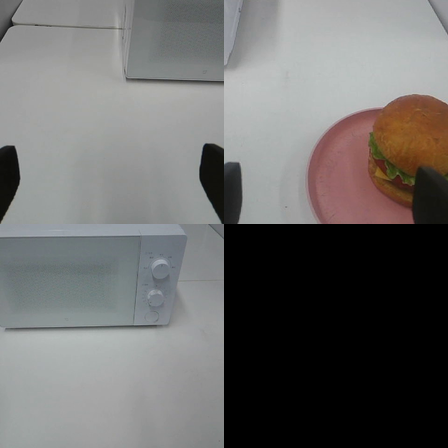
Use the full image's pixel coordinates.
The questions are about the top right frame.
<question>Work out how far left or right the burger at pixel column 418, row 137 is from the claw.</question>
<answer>Roughly 9.1 centimeters to the right.</answer>
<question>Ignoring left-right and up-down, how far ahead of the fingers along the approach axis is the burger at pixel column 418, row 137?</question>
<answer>17.6 centimeters forward.</answer>
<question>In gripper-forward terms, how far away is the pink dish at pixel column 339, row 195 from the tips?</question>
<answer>Roughly 20.0 centimeters.</answer>
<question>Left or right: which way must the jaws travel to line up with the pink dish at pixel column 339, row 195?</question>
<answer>My answer: right.</answer>
